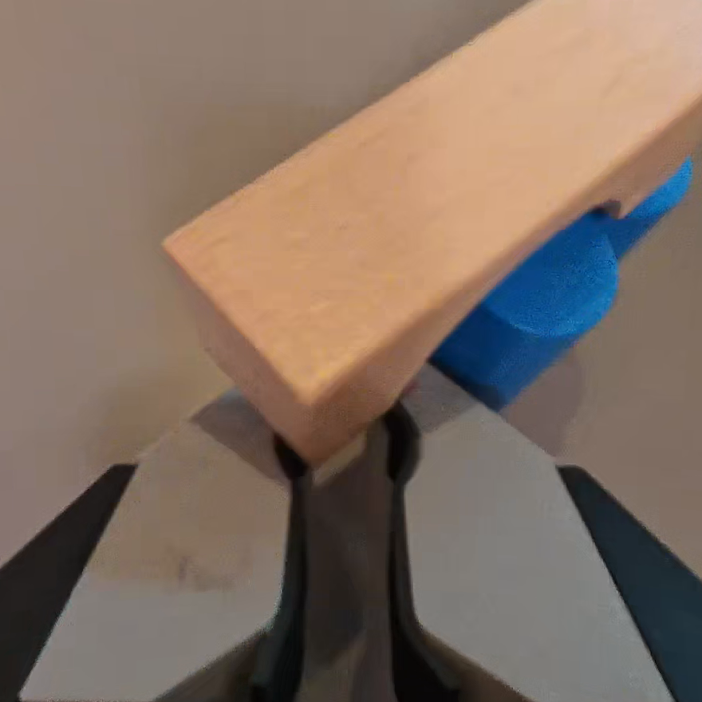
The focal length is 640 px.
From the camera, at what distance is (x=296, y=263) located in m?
0.08

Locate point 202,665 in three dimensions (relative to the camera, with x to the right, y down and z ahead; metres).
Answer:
(-0.016, 0.033, 0.064)

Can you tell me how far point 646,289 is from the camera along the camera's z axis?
0.19m

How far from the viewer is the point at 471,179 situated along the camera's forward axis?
88 millimetres

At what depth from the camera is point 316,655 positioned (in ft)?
0.47

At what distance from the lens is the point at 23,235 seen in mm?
176

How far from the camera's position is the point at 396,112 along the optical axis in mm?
92

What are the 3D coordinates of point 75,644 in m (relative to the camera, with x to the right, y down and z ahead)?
(-0.030, 0.032, 0.067)

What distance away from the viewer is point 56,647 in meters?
0.07

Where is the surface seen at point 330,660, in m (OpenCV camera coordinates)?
(-0.005, 0.073, 0.144)

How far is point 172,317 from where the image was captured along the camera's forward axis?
17.2cm

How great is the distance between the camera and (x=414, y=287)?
3.17 inches
